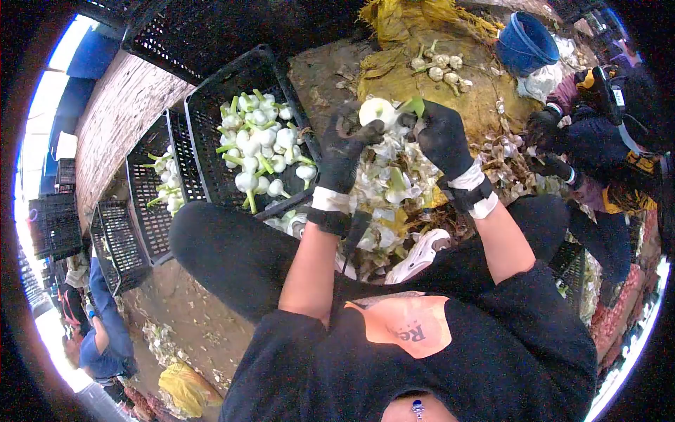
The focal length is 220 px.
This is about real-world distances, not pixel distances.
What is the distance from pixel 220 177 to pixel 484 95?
0.983 metres

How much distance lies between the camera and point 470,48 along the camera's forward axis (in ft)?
2.011

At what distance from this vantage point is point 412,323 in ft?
0.764

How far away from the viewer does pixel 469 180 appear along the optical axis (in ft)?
0.834

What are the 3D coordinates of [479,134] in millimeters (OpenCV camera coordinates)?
(512, -269, 649)

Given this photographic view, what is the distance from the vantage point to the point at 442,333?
0.196 m

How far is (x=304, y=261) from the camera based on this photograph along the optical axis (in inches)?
12.20

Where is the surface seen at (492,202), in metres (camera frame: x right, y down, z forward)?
(0.212, -0.006, 0.248)

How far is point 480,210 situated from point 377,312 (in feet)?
0.659

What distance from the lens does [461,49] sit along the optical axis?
0.617m

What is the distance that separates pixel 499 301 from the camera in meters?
0.225

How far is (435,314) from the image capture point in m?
0.226

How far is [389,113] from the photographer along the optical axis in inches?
11.46

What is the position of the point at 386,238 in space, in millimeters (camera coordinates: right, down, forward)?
(133, 92, 619)
